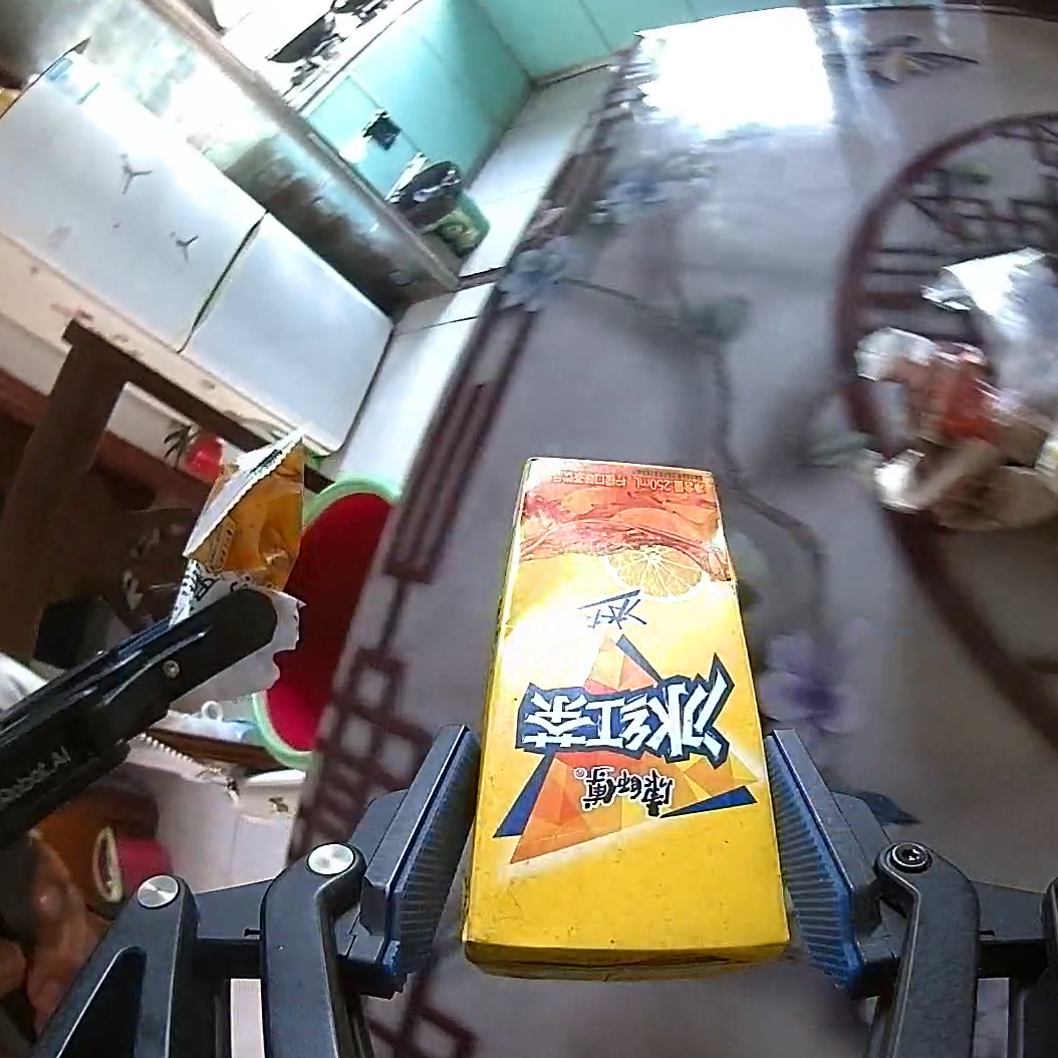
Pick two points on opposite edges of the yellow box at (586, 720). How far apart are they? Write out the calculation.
Actual size ≈ 5.3 cm
Endpoints: (486, 713), (760, 733)
Apparent size = √((760 - 486)² + (733 - 713)²) = 275 px
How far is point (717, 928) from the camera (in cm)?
8.8
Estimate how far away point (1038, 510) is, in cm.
16.7
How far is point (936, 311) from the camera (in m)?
0.241
